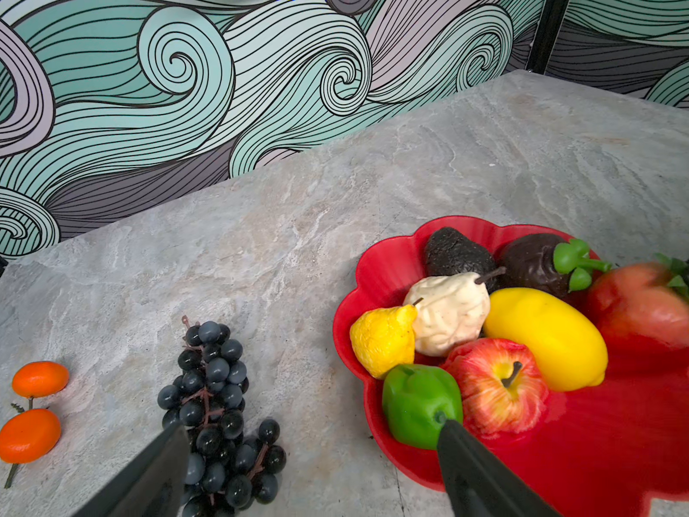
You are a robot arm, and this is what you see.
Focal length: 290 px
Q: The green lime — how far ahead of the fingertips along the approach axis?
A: ~2.3 in
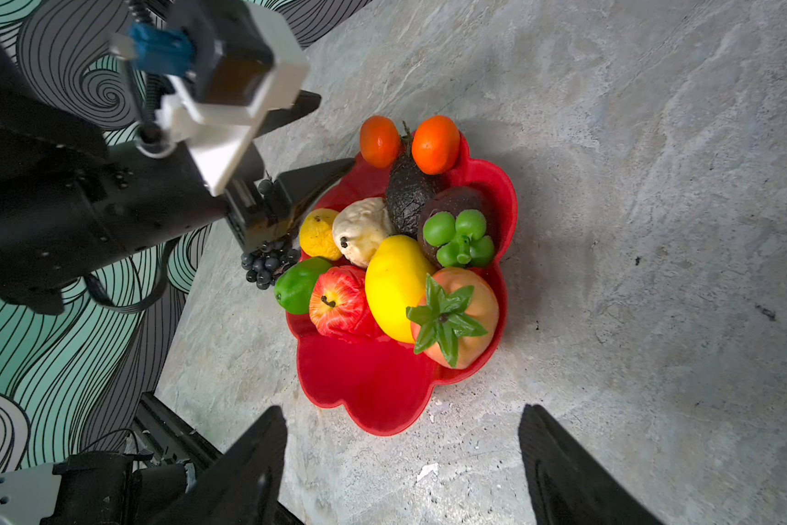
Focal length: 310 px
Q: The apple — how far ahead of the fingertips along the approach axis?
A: ~6.3 in
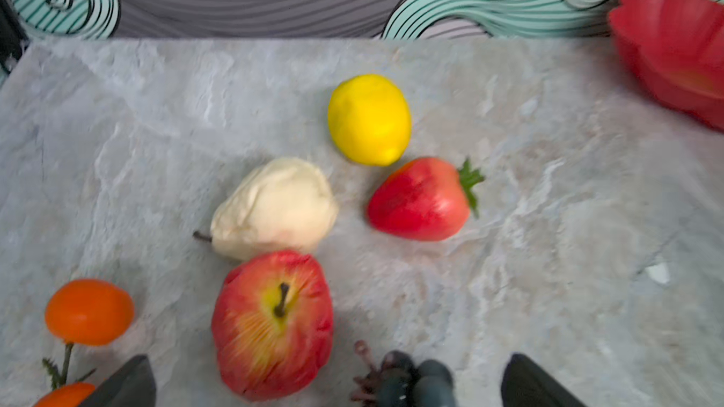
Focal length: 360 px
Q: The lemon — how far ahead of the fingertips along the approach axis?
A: ~8.1 in
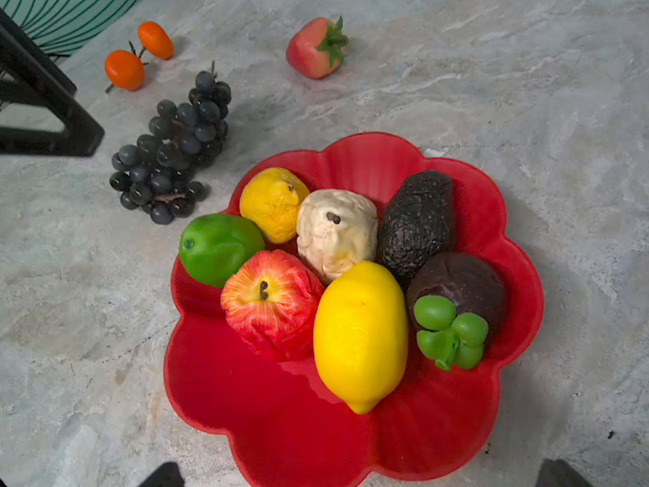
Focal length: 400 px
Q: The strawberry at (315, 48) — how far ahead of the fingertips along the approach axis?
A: ~16.5 in
